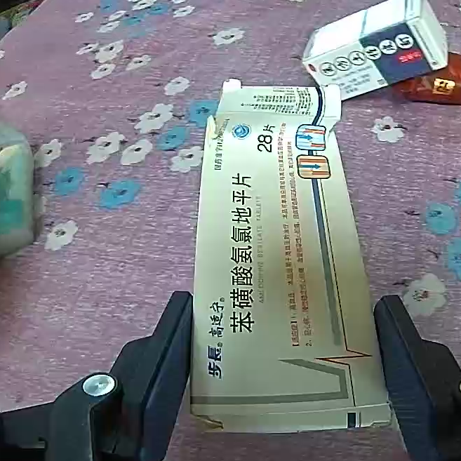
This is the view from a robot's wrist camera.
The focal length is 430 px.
Where in the image can you see a long white medicine box? (Use NOT_FOUND if it's out of view.)
Answer: column 284, row 261
At which pixel can you see a smaller carton, and how far away, in m? (Use NOT_FOUND if it's out of view.)
Answer: column 379, row 46, 0.218 m
